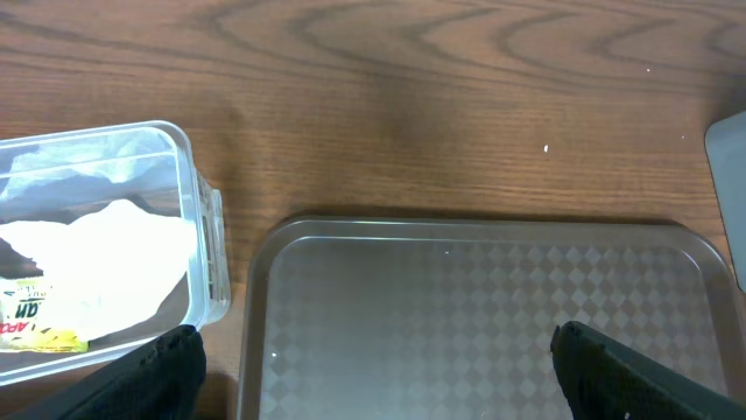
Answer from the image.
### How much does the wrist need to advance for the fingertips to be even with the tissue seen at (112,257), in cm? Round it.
17 cm

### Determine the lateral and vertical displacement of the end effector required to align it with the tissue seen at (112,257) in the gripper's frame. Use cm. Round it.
Left by 20 cm, down by 9 cm

